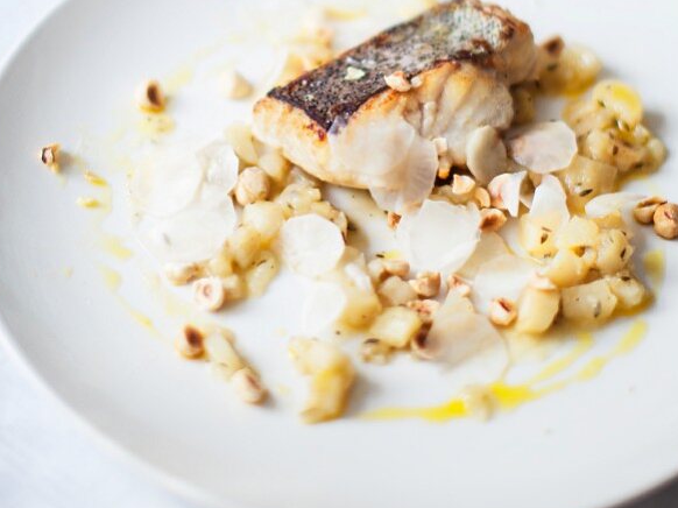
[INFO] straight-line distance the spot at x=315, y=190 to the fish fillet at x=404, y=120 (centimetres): 3.8
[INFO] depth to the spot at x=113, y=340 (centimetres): 55.3
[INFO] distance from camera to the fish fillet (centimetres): 60.5
